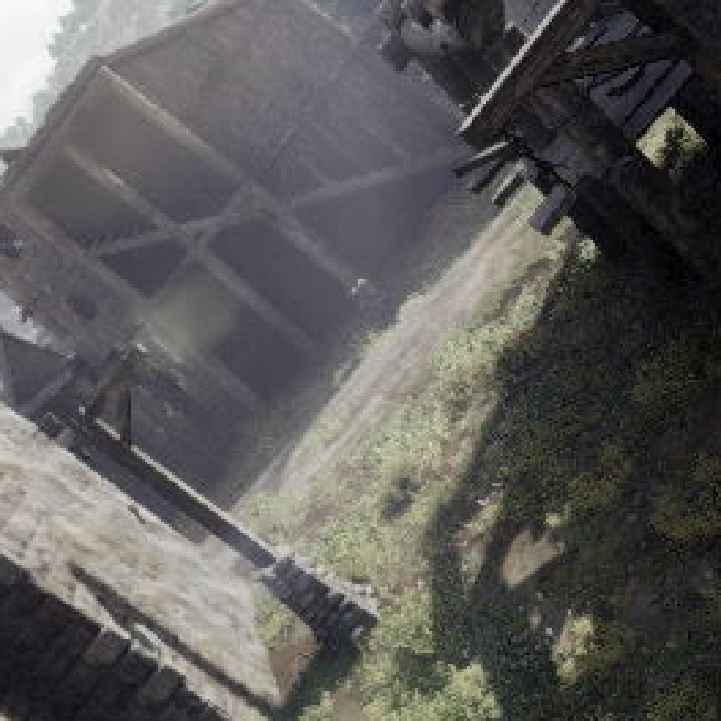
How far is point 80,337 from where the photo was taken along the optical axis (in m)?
25.6

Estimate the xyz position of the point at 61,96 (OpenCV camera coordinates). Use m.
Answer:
(-8.47, -7.40, 24.11)

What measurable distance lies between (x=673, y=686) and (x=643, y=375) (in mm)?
5061

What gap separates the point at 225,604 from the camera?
48.2 feet

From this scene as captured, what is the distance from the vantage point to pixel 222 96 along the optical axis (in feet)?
89.0

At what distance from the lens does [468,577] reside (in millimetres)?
11994

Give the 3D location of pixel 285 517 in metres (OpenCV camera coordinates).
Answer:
(-1.64, 3.31, 18.18)

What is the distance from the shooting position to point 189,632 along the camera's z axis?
12.3 metres

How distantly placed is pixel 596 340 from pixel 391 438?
13.1ft

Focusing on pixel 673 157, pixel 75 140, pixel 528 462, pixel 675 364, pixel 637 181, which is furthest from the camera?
pixel 75 140

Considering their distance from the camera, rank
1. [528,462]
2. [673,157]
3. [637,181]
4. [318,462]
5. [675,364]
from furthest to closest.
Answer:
1. [318,462]
2. [673,157]
3. [528,462]
4. [675,364]
5. [637,181]

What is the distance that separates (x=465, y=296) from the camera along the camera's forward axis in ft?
64.0

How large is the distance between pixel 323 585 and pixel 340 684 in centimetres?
137

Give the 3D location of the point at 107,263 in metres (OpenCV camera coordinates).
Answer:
(-7.96, -3.03, 26.66)

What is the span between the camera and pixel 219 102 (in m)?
27.1

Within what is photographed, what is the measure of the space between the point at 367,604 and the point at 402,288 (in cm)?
1374

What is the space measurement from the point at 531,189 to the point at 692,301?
30.7 ft

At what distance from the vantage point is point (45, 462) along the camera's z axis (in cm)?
1424

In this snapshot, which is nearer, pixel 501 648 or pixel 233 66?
pixel 501 648

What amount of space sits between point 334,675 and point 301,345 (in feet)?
49.0

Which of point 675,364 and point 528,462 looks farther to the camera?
point 528,462

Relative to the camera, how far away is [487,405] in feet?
50.3

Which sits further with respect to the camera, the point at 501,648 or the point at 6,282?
the point at 6,282
